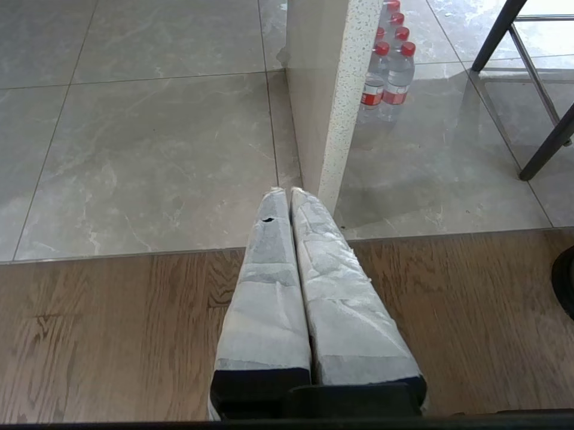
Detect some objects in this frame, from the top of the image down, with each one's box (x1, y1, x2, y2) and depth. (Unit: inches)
1. clear plastic water bottle: [389, 26, 410, 53], 37.3 in
2. clear plastic water bottle: [378, 41, 416, 122], 38.1 in
3. clear plastic water bottle: [359, 41, 390, 122], 37.4 in

